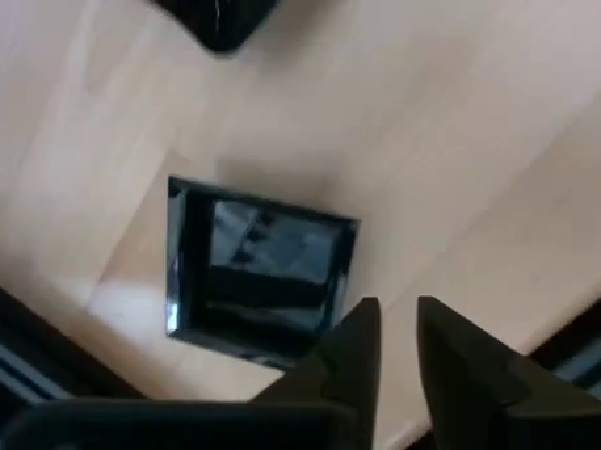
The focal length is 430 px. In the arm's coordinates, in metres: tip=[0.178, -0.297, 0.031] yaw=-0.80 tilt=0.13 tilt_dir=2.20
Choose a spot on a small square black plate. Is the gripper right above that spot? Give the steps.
Small square black plate: pixel (257, 249)
Spot straight below the gripper: (389, 261)
Error right in the picture ≈ -0.045 m
Error up in the picture ≈ 0.002 m
Picture right, in the arm's axes = (cos(yaw), sin(yaw)) = (cos(-0.80), sin(-0.80)) = (0.697, -0.717)
Picture up, in the arm's axes = (-sin(yaw), cos(yaw)) = (0.717, 0.697)
Move = error right * picture right + error up * picture up = -0.045 * (0.697, -0.717) + 0.002 * (0.717, 0.697) = (-0.030, 0.034) m
Target = tip + move = (0.178, -0.297) + (-0.030, 0.034) = (0.148, -0.263) m
Distance to move = sqrt((-0.030)^2 + 0.034^2) = 0.045 m
Lined up (within 0.02 m)? 0.045 >= 0.02, so no
